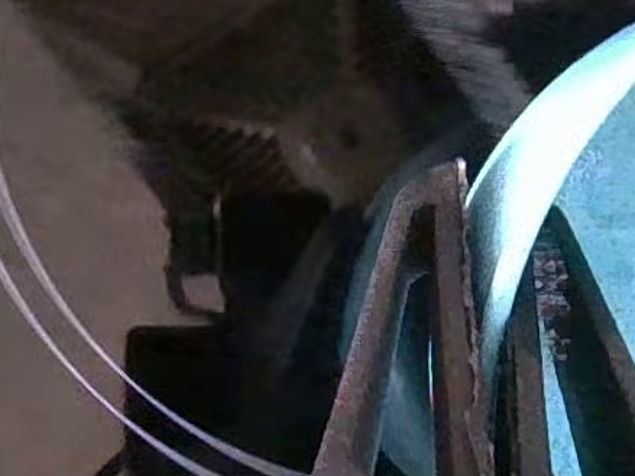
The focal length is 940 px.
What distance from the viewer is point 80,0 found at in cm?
21.4

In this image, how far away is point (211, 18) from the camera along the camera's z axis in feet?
0.706

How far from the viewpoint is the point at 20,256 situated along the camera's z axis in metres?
0.209

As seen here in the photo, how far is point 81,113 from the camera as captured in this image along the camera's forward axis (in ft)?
0.706

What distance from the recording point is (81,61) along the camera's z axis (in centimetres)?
21.5

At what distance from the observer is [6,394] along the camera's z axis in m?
0.203
